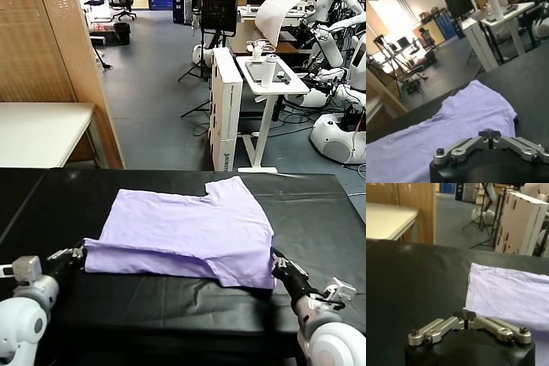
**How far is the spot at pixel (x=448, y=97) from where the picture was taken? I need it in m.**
0.6 meters

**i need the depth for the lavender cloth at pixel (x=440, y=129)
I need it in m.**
0.5 meters

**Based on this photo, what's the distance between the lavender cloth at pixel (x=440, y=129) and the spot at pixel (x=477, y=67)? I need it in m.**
2.7 meters

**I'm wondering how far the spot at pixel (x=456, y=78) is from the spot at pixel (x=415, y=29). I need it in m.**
4.0 meters

